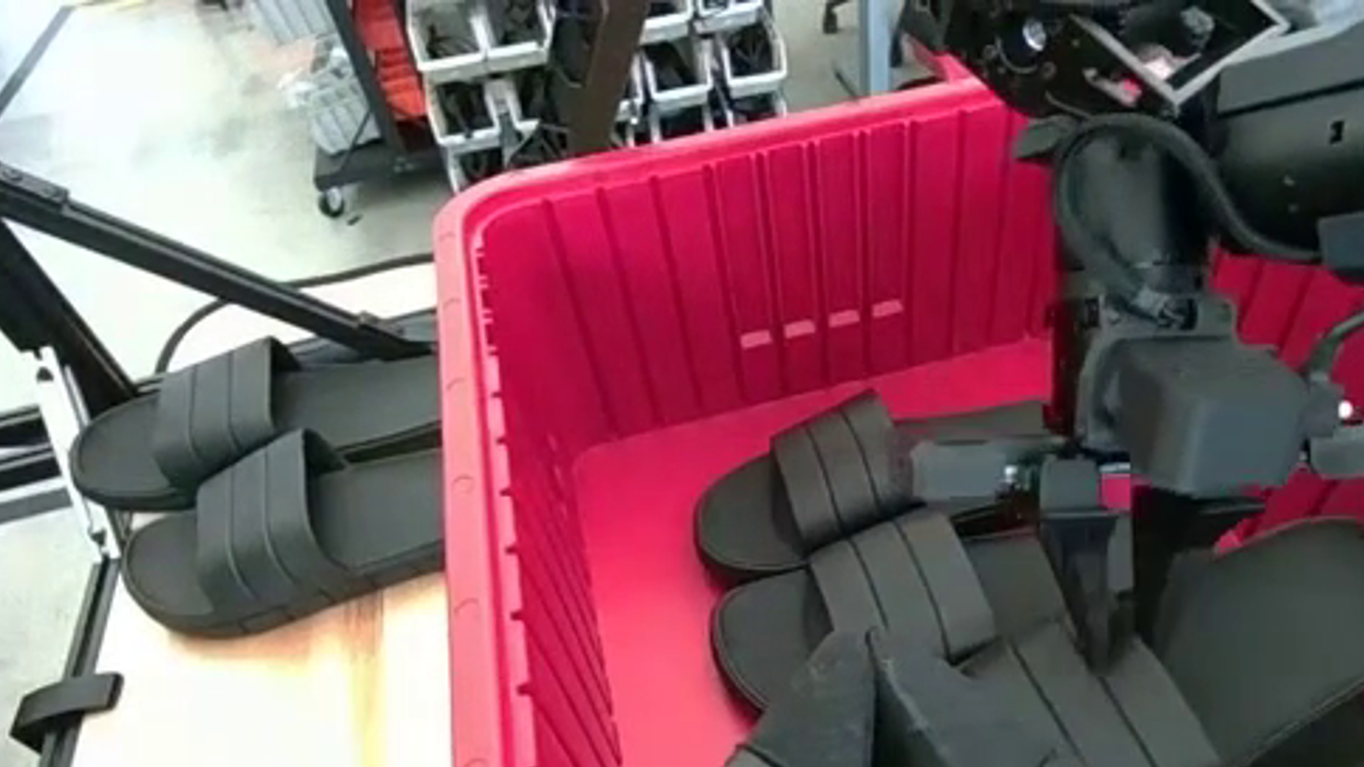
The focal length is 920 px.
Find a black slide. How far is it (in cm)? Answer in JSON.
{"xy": [308, 531], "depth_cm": 55.2}
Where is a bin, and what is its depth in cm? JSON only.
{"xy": [703, 280], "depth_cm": 58.1}
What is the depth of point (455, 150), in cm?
223.6
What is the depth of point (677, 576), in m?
0.575
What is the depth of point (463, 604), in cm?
32.7
